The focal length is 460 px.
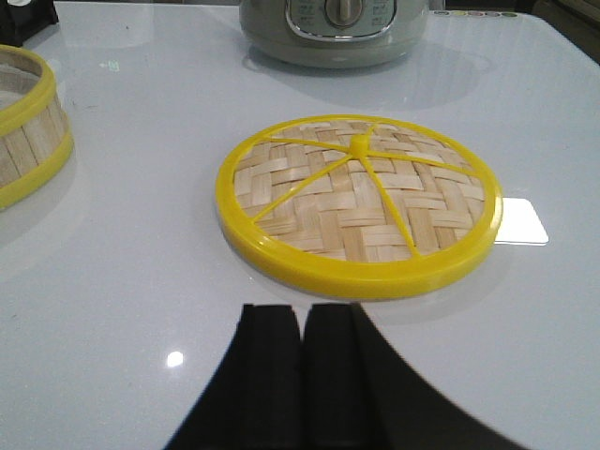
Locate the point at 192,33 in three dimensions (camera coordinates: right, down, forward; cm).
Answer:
(-15.5, -26.9, 69.2)

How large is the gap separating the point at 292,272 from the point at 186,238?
0.091m

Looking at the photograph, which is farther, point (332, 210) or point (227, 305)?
point (332, 210)

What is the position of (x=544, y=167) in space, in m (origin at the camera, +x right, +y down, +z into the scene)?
(0.223, -0.042, 0.420)

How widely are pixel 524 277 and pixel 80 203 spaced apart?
333 millimetres

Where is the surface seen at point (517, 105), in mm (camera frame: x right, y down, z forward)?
(246, -121, 517)

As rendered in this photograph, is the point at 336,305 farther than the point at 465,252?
No

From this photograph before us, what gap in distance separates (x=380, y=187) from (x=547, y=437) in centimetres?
17.5

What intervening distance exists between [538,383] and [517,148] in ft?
0.852

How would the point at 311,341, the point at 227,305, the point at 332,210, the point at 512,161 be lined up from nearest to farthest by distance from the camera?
the point at 311,341
the point at 227,305
the point at 332,210
the point at 512,161

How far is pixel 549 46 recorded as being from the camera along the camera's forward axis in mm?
669

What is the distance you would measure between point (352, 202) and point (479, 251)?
0.089 m

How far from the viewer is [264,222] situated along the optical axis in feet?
1.048

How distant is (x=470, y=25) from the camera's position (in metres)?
0.738

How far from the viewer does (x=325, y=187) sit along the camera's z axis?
33.1 centimetres

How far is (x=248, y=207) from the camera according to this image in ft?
1.090

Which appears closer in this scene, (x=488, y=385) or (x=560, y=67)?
(x=488, y=385)

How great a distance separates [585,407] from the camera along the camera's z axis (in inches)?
9.50

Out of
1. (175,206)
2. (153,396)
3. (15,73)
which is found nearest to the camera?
(153,396)

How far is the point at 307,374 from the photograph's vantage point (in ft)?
0.292

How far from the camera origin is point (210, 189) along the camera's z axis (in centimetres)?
38.5

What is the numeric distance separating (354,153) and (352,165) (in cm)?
1.1

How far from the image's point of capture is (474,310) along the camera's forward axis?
0.290 meters
